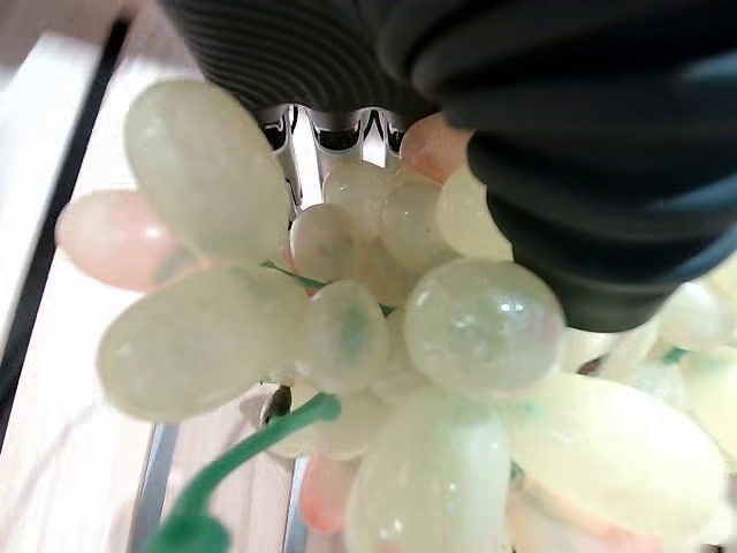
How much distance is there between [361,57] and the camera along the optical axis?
64 mm

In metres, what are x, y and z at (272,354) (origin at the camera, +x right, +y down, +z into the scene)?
(-0.020, 0.011, 0.071)

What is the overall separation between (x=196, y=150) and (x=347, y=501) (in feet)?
0.239

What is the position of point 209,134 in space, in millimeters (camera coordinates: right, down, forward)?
(-31, -30, 66)

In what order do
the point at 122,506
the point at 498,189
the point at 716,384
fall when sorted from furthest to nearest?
the point at 122,506 → the point at 716,384 → the point at 498,189

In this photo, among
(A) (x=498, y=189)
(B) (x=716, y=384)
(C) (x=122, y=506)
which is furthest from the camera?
(C) (x=122, y=506)

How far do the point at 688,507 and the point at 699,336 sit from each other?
0.046 metres

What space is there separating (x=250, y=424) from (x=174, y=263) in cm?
15.7

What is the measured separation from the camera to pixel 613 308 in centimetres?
6.4

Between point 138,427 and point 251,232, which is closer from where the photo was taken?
point 251,232

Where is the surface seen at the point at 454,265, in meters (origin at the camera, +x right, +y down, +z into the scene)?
(0.015, -0.006, 0.070)

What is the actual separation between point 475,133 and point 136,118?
0.194 feet

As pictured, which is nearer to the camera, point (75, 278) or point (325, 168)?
point (325, 168)

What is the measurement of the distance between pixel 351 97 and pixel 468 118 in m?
0.030

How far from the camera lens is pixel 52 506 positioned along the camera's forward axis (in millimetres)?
178

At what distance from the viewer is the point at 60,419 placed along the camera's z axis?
18.3 cm

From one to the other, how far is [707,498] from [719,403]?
0.133 ft

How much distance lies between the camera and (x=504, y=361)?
2.48 inches

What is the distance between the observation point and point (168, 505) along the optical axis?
0.629 ft

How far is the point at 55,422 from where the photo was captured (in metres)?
0.182

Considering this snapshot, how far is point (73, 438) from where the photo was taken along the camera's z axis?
184 mm

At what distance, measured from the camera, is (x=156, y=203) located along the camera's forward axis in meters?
0.066

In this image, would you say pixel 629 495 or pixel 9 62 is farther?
pixel 9 62
